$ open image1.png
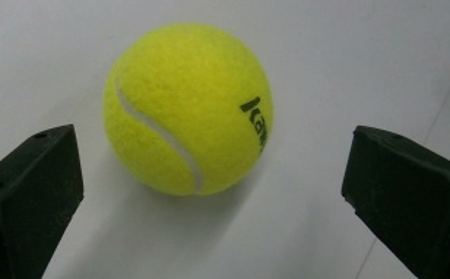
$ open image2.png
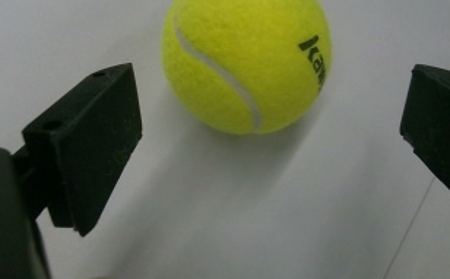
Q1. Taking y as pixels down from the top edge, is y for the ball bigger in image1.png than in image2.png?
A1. yes

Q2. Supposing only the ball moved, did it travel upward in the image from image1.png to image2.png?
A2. yes

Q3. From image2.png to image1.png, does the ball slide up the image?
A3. no

